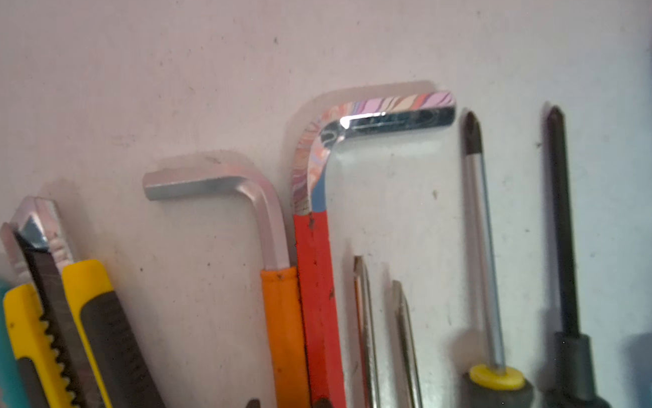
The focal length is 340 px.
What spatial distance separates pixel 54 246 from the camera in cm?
9.0

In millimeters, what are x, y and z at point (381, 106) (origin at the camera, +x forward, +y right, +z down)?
(107, 16, -27)

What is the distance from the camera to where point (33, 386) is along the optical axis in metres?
0.08

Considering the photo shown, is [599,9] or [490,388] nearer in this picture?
[490,388]

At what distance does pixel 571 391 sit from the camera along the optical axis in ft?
0.35

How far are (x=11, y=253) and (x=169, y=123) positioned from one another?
0.198ft

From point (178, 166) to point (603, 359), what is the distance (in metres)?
0.15

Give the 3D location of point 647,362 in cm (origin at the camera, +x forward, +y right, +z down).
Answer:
(12.2, 10.5, 5.0)

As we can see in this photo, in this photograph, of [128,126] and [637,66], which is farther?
[637,66]

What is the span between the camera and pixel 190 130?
0.10 meters

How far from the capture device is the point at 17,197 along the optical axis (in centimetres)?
9.7

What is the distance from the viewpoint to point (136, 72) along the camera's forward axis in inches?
4.08

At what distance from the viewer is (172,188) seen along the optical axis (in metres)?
0.10

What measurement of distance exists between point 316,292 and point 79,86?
0.10 metres

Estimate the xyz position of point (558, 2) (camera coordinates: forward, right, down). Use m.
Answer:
(0.122, 0.072, -0.059)

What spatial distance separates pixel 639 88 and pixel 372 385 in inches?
4.88

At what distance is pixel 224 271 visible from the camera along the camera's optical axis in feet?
0.34

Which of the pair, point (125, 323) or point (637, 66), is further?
point (637, 66)

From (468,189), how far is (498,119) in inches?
0.90

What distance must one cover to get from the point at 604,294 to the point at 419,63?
0.09 meters

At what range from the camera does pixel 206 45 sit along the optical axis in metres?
0.11
